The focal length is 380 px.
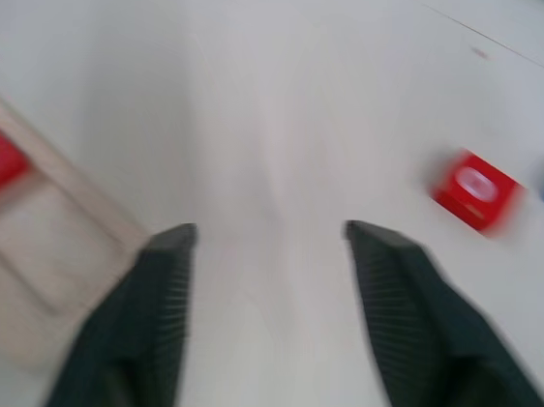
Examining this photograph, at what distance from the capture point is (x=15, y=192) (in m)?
0.152

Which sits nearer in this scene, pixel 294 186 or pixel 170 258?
pixel 170 258

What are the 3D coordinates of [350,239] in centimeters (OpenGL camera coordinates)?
(2.1, -1.0, -10.3)

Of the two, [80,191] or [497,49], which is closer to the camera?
[80,191]

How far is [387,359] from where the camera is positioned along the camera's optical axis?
7.8cm

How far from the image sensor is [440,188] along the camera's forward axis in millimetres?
179

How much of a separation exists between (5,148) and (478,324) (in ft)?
0.592

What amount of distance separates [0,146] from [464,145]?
0.708 feet

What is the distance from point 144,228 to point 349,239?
0.086 metres

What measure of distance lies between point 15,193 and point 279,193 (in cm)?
11.0

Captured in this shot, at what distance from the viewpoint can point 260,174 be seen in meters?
0.174

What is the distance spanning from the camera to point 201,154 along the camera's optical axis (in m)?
0.175

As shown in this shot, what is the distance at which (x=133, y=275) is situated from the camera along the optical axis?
70 millimetres

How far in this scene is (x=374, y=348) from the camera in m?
0.086

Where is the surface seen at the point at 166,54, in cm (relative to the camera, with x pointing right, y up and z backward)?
(-5.7, 8.0, -20.3)

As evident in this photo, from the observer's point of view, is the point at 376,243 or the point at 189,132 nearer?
the point at 376,243

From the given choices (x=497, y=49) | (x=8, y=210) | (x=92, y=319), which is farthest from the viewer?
(x=497, y=49)

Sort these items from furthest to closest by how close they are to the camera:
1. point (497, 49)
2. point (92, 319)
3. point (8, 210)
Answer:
1. point (497, 49)
2. point (8, 210)
3. point (92, 319)

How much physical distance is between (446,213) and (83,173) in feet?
0.530

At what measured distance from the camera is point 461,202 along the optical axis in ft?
0.573

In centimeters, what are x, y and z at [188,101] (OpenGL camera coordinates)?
(-4.2, 5.1, -18.9)

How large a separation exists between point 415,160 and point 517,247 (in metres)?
0.057

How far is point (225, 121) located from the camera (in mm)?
186
